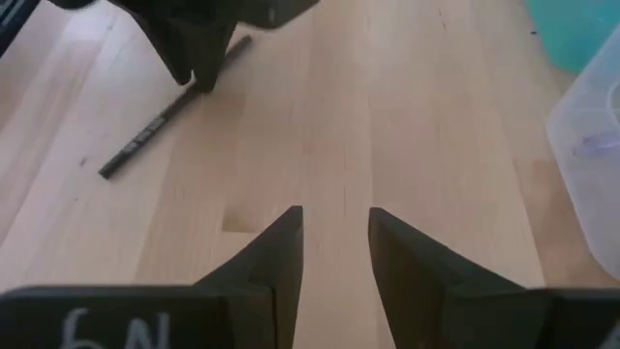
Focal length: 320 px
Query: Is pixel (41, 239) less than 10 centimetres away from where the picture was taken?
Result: No
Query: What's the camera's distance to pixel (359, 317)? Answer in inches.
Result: 7
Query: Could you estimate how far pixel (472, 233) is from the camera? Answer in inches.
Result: 7
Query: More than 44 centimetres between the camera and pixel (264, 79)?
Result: No
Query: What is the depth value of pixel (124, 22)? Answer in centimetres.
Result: 30
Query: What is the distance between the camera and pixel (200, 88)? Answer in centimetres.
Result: 25
